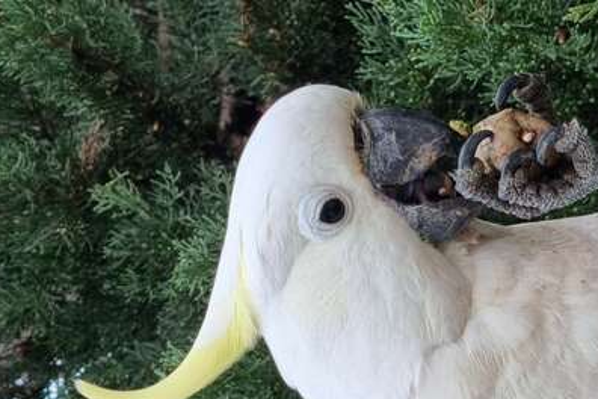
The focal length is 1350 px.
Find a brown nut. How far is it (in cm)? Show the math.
Position in the image: (509, 135)
Edge pixels: (476, 156), (539, 117)
Apparent span = √((539 − 476)² + (156 − 117)²) = 74 px
Actual span ≈ 2.4 cm
Distance from the camera = focal length × actual span / apparent span = 1350 × 2.4 / 74 = 43.8 cm
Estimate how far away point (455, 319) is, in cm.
42.2
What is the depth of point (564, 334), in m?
0.420
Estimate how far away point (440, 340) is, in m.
0.421
